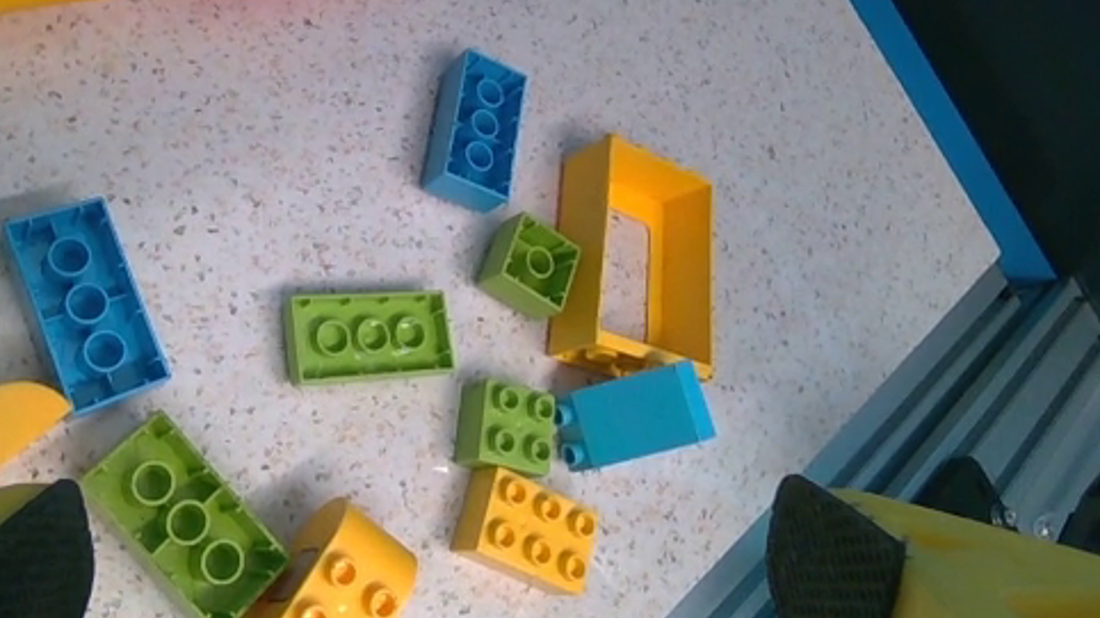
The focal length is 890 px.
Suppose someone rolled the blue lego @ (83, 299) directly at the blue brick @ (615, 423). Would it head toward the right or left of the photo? right
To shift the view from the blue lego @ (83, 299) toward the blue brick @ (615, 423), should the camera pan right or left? right
